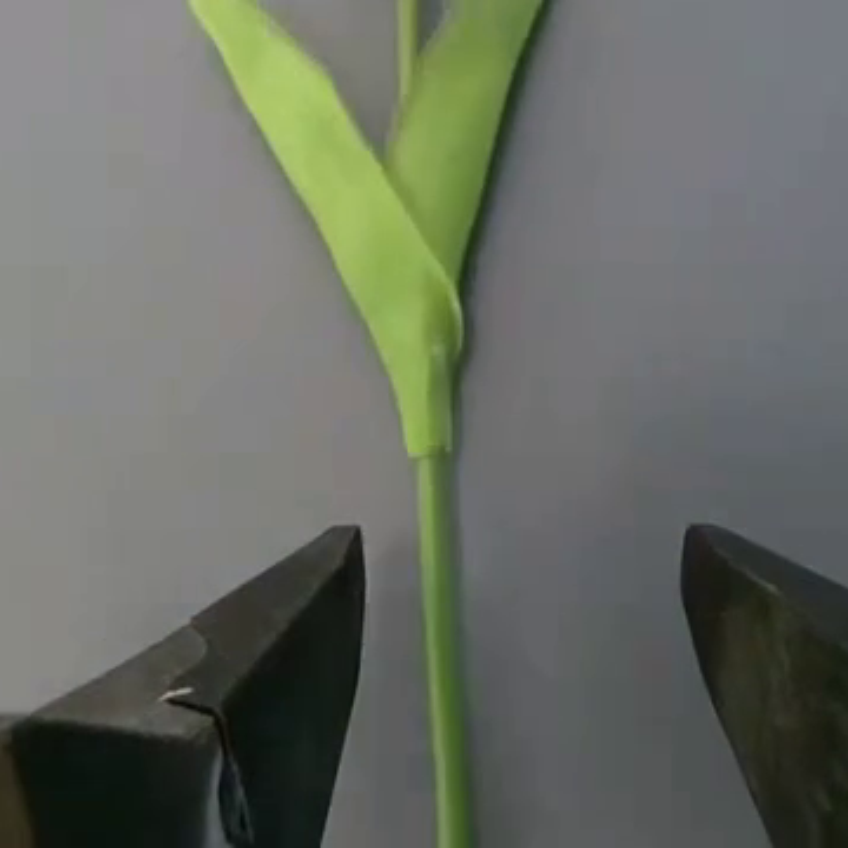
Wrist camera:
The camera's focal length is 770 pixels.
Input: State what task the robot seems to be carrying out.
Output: The gripper seems to be lining up to pick up an artificial flower by its stem.
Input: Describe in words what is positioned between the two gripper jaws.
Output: A green stem is between the two gripper jaws.
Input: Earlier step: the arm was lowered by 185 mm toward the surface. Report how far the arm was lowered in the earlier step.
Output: The arm was lowered by 185 mm.
Input: distance from camera to the leaves located at (396, 236), in inches? Round it.
Output: 5
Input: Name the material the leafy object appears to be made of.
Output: Plastic or fabric, like an artificial plant
Input: Left or right of the claw is the leaves located at (396, 236)?
Output: left
